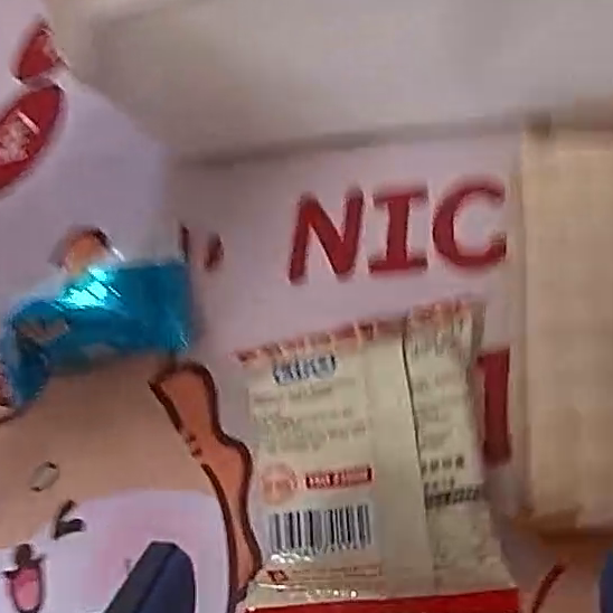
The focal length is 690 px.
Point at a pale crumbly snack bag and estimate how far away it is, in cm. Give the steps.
Pixel: (373, 517)
Opposite edges: (255, 484), (480, 454)
Span in the image = √((480 - 255)² + (484 - 454)²) = 227 px
Real span ≈ 5.7 cm
Depth = focal length × real span / span in the image = 690 × 5.7 / 227 = 17.3 cm
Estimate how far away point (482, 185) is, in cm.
20.4
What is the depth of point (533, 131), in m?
0.192
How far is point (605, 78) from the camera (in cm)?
17.8
